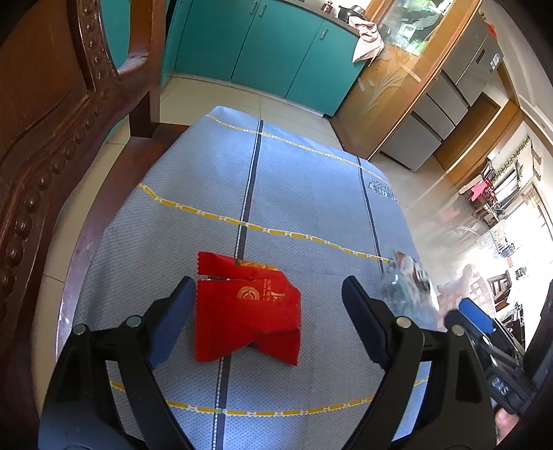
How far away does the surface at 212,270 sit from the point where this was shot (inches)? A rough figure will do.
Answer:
~5 inches
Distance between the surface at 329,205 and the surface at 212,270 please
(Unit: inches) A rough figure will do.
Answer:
~6 inches
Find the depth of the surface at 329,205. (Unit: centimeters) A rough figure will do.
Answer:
~22 centimeters
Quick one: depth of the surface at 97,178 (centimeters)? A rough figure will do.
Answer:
~57 centimeters
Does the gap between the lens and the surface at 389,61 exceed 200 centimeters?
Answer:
no
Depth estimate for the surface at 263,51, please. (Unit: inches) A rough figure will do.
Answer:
~40 inches
